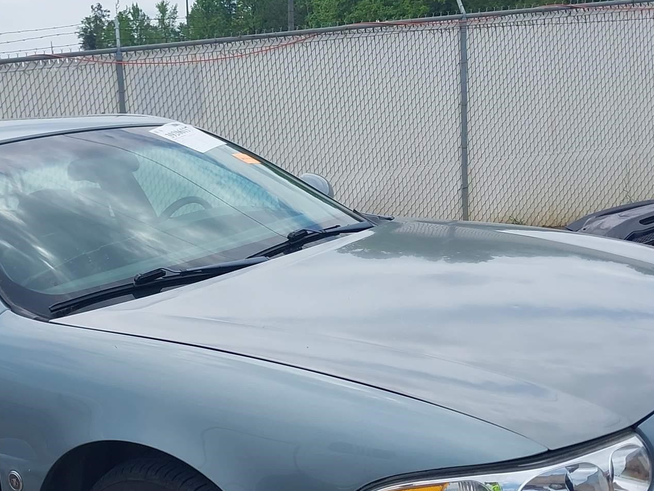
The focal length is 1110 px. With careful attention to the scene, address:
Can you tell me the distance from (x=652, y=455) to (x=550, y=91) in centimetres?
866

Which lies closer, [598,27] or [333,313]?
[333,313]

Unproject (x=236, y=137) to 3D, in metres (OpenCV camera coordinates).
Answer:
(-0.82, -0.97, 10.06)

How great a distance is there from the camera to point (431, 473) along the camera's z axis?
2307 mm

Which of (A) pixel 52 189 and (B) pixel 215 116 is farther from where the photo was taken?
(B) pixel 215 116

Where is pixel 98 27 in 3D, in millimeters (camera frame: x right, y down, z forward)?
(-6308, -6016, 30522)

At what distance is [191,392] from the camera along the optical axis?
2589mm

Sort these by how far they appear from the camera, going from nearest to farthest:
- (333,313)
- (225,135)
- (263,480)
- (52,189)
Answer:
(263,480)
(333,313)
(52,189)
(225,135)

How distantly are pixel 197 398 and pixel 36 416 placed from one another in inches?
21.4

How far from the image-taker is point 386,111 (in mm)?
10428

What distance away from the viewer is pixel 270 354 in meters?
2.62

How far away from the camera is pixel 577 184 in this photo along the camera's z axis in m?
11.0

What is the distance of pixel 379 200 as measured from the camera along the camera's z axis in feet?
34.5

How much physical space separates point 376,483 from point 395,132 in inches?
326

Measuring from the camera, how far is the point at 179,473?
2618 mm

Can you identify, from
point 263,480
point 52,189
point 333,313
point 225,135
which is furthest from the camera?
point 225,135

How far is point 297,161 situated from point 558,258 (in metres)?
6.96

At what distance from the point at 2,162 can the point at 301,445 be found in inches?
66.2

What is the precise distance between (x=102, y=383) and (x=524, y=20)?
8.59m

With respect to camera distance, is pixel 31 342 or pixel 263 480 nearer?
pixel 263 480

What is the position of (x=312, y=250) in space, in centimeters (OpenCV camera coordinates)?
(-5, 2, 359)

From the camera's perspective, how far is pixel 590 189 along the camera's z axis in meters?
11.0

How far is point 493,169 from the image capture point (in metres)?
10.7
